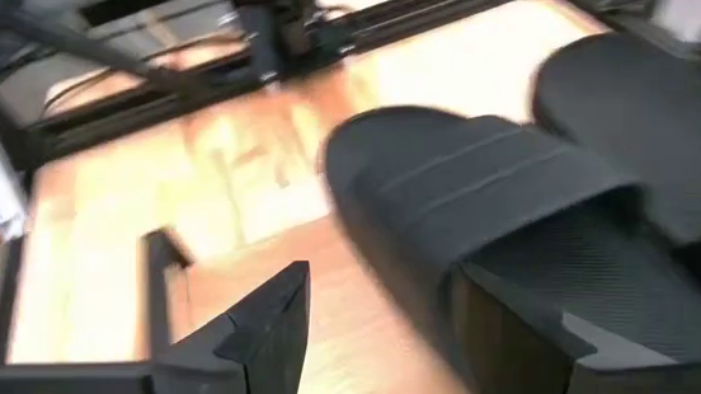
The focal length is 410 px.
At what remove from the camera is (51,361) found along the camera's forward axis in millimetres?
348

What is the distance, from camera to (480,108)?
18.77 inches

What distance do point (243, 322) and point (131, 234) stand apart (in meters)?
0.413

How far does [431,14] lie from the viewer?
59.3cm

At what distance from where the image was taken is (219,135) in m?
0.507

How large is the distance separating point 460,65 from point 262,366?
529mm

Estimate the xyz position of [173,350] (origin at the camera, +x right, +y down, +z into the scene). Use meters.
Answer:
(-0.027, 0.024, 0.062)

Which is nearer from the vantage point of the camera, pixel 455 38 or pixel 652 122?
pixel 652 122

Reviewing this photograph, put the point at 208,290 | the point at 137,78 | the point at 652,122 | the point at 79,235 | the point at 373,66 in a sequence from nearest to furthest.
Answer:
the point at 652,122
the point at 208,290
the point at 79,235
the point at 137,78
the point at 373,66

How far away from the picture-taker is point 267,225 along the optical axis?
41.0cm

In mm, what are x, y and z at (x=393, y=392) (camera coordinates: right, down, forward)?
(31, 143, 297)

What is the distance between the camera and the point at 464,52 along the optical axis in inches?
21.57

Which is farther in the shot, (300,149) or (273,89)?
(273,89)

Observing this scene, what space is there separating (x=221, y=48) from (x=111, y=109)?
0.181 meters

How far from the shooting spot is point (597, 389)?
5.3 centimetres

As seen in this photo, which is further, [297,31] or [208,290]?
[297,31]

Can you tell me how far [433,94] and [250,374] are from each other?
0.481 m

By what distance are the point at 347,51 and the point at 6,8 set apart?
373 mm

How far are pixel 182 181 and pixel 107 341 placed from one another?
18.5 cm

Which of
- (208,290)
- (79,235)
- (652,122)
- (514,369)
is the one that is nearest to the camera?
(514,369)

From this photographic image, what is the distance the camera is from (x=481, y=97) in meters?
0.487

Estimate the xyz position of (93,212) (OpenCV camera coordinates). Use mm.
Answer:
(-286, 18, 452)

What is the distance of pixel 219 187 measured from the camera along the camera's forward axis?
45.2cm
